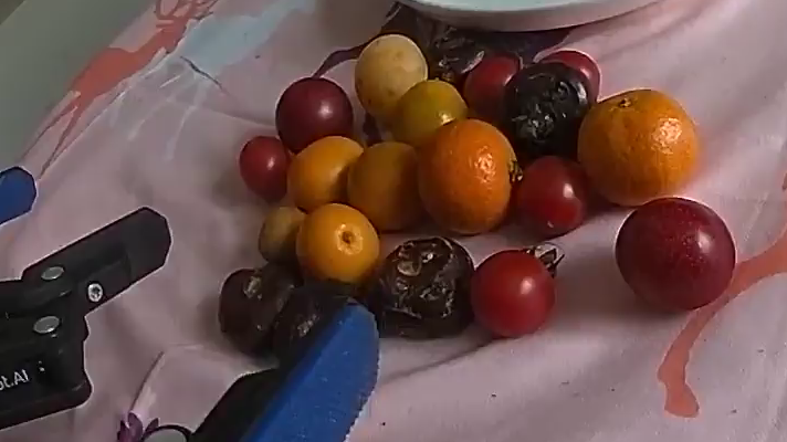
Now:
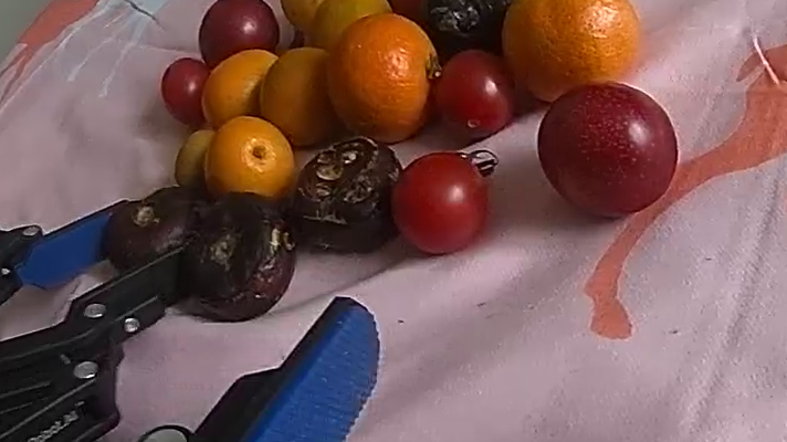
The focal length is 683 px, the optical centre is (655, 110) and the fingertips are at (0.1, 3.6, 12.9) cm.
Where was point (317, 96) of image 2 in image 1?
[406, 191]
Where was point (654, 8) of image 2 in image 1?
[707, 117]
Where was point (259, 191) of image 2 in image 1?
[346, 278]
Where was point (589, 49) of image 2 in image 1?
[658, 164]
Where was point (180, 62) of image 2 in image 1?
[258, 139]
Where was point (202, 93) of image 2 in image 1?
[287, 174]
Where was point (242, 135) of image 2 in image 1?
[333, 221]
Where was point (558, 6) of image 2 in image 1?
[632, 124]
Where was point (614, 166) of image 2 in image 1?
[683, 272]
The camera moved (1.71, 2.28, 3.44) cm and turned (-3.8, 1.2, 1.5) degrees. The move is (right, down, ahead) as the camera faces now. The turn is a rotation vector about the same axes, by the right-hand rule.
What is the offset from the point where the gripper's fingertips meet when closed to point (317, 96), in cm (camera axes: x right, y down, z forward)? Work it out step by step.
Match in image 1: (406, 191)
Lens distortion: too large to triangulate
Depth by eye ≈ 22.7 cm
Right of the camera ≈ -12.3 cm
Down from the camera ≈ -0.5 cm
Offset = (right, down, depth) - fingertips = (-12.3, -0.5, 22.7) - (0.1, 3.6, 12.9) = (-12.4, -4.1, 9.8) cm
If I closed now, would that point be between the fingertips? no
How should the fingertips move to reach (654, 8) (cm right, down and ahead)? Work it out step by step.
Match in image 1: (707, 117)
Lens distortion: small
Corrected for the turn = (707, 117) rotated by (3.8, -1.2, -1.5) degrees = (692, 71)
Disparity in y = 71 - 8 = 63 px
Pixels from centre = 71 - 110 = -39 px
Depth = (focal length × move down - pixels from centre × move ahead) / disparity = (683 × 2.28 - (-39) × 3.44) / 63 = (1557.24 - (-134.16)) / 63 = 1691.4 / 63 = 26.8 cm
Right of the camera = (x - centre x) × depth / focal length = (654 - 655) × 26.8 / 683 = 0.0 cm
Down from the camera = (y - centre y) × depth / focal length = (8 - 110) × 26.8 / 683 = -4.0 cm
Offset = (right, down, depth) - fingertips = (0.0, -4.0, 26.8) - (0.1, 3.6, 12.9) = (-0.1, -7.6, 13.9) cm
If I closed now, would that point be between the fingertips? no
